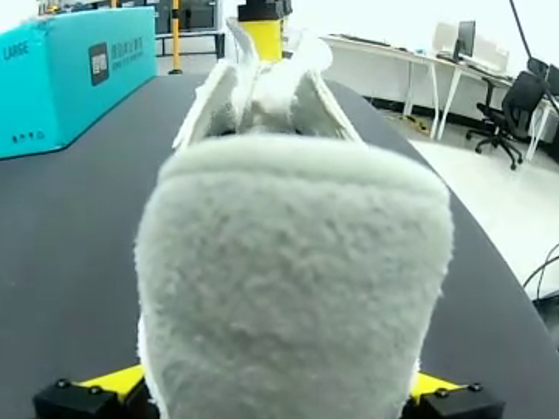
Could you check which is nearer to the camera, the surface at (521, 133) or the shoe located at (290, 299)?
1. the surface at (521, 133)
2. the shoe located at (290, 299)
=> 2
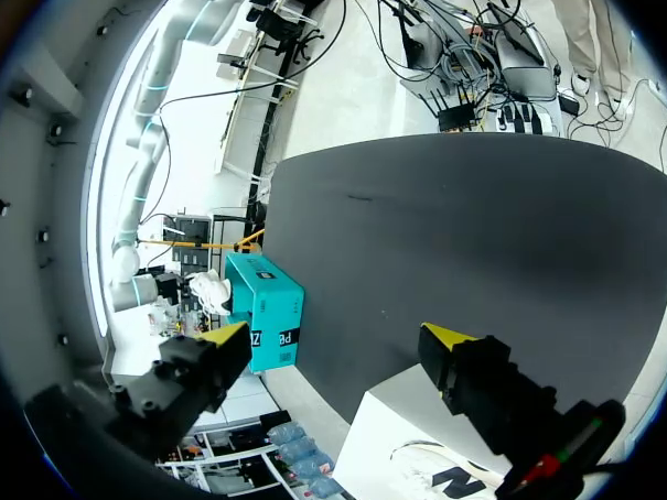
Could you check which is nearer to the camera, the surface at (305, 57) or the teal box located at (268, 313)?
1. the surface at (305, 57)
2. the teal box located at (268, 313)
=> 2
